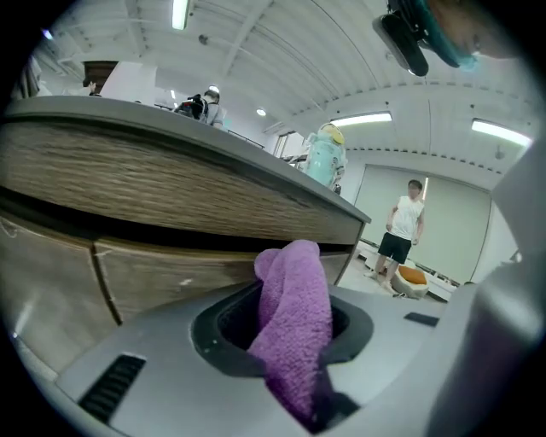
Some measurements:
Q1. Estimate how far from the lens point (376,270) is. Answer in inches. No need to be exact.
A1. roughly 82 in

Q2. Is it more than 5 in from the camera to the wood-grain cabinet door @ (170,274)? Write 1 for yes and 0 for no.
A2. 0

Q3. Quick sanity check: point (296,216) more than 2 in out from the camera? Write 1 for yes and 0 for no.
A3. 1

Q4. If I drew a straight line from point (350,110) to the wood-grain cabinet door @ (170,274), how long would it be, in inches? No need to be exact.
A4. roughly 124 in

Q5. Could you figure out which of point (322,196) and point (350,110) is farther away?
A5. point (350,110)

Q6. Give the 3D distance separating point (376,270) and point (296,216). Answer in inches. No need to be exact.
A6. roughly 118 in

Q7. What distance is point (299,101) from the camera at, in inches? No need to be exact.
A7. roughly 87 in

